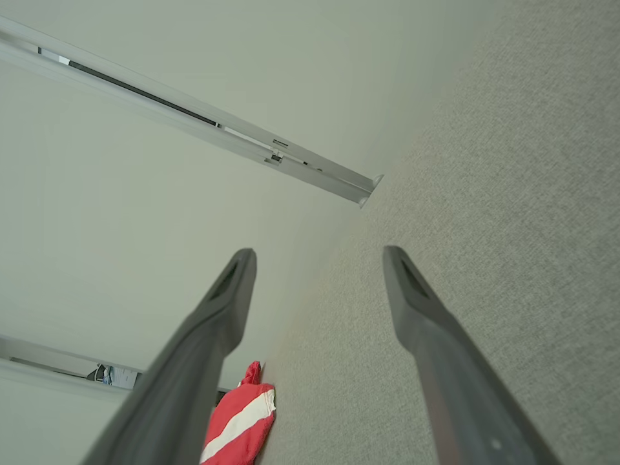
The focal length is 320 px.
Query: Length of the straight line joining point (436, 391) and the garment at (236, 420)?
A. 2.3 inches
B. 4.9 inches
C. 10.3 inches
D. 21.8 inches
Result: D
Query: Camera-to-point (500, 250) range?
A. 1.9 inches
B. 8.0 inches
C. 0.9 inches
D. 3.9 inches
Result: B
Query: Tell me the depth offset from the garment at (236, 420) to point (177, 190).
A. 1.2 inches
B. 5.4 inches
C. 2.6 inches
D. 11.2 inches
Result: D
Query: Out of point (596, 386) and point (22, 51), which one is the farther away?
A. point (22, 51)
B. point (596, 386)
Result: A
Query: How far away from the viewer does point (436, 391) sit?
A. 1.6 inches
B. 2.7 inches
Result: B
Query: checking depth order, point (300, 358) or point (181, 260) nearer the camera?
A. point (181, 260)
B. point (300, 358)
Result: B
